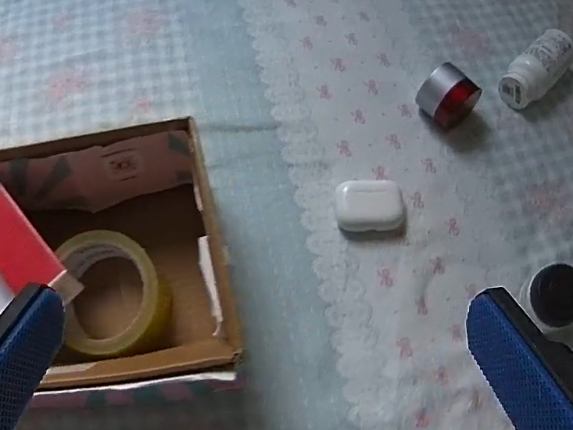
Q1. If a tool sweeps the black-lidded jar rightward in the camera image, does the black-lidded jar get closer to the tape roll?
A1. no

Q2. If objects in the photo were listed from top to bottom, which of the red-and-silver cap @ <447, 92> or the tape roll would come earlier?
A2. the red-and-silver cap

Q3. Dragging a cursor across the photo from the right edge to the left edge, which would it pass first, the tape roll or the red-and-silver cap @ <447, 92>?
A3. the red-and-silver cap

